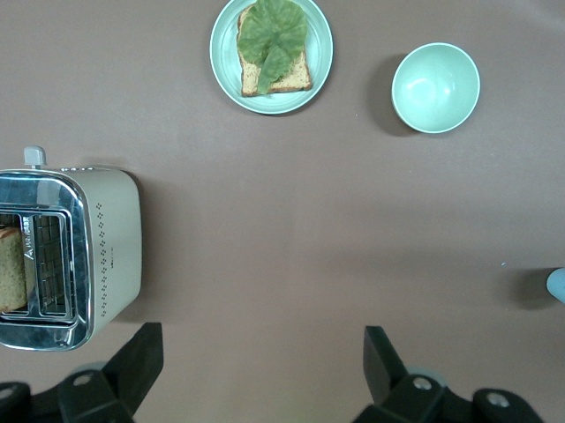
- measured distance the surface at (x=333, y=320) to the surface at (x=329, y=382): 13.1 centimetres
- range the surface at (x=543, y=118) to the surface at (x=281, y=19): 47.2 centimetres
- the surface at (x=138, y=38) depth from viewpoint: 57.0 centimetres
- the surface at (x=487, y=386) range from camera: 65.9 centimetres
